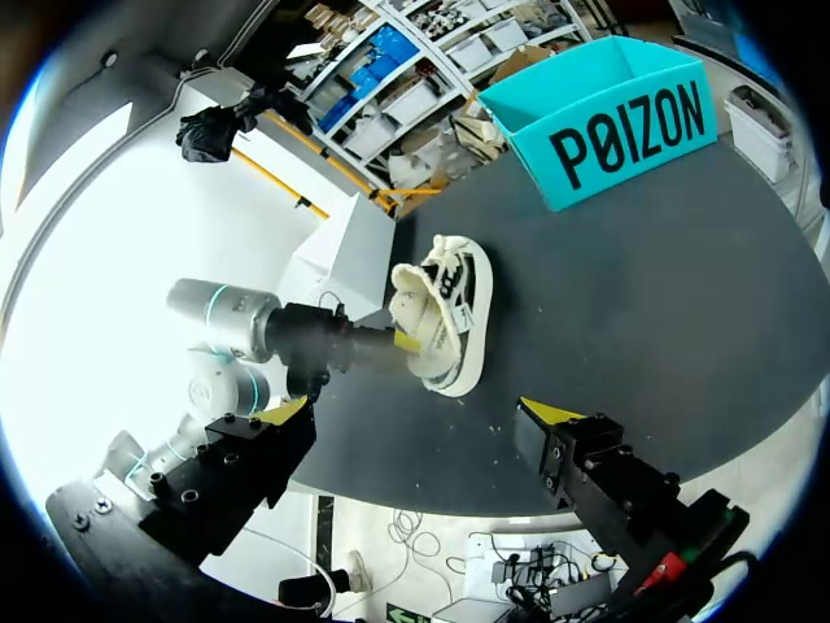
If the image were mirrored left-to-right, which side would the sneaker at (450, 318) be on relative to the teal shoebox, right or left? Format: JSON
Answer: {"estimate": "right"}
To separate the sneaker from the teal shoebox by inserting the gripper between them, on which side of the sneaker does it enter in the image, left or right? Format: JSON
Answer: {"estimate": "right"}
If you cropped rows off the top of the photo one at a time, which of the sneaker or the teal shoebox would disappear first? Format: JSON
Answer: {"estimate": "the teal shoebox"}
